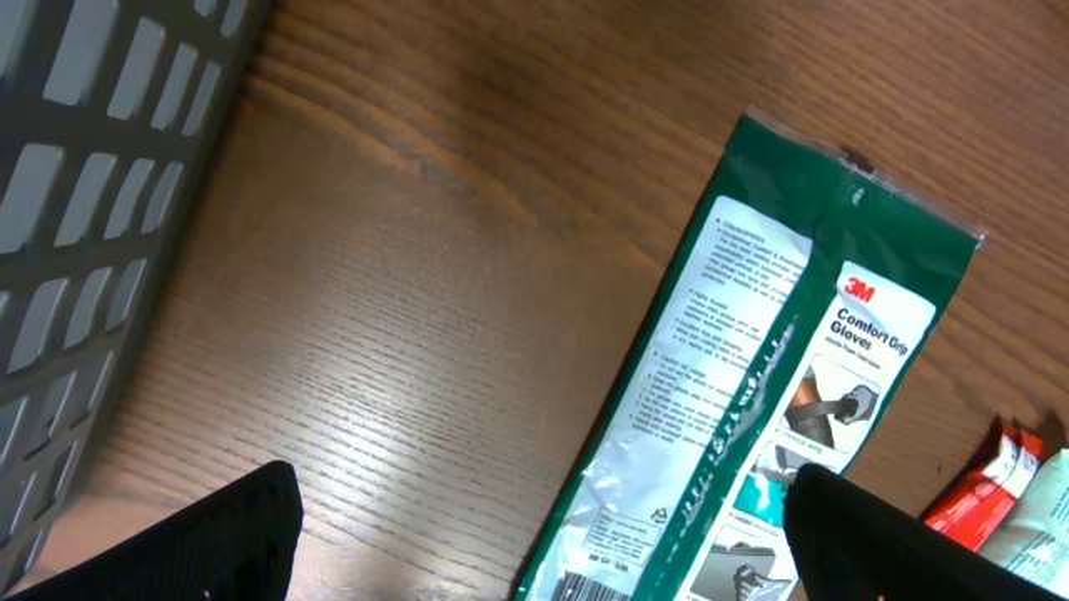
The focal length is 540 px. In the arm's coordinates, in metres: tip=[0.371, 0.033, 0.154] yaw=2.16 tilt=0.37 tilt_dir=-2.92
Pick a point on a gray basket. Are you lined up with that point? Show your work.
Gray basket: pixel (121, 67)
Spot straight below the gripper: (488, 336)
Offset right in the image ≈ -0.097 m
Offset up in the image ≈ 0.087 m
Image right, in the arm's axes = (cos(yaw), sin(yaw)) = (cos(2.16), sin(2.16)) = (-0.556, 0.831)
Image up, in the arm's axes = (-sin(yaw), cos(yaw)) = (-0.831, -0.556)
Move = offset right · image right + offset up · image up = -0.097 · (-0.556, 0.831) + 0.087 · (-0.831, -0.556) = (-0.018, -0.129) m
Target = tip + move = (0.371, 0.033) + (-0.018, -0.129) = (0.353, -0.096) m
Distance to move = √((-0.018)² + (-0.129)²) = 0.130 m
Lined up (within 0.02 m)? 0.130 ≥ 0.02, so no
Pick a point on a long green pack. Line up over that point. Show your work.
Long green pack: pixel (819, 264)
Spot straight below the gripper: (488, 336)
Offset right in the image ≈ 0.153 m
Offset up in the image ≈ 0.035 m
Image right, in the arm's axes = (cos(yaw), sin(yaw)) = (cos(2.16), sin(2.16)) = (-0.556, 0.831)
Image up, in the arm's axes = (-sin(yaw), cos(yaw)) = (-0.831, -0.556)
Move = offset right · image right + offset up · image up = 0.153 · (-0.556, 0.831) + 0.035 · (-0.831, -0.556) = (-0.114, 0.108) m
Target = tip + move = (0.371, 0.033) + (-0.114, 0.108) = (0.257, 0.141) m
Distance to move = √((-0.114)² + 0.108²) = 0.157 m
Lined up before moving (within 0.02 m)? 0.157 ≥ 0.02, so no
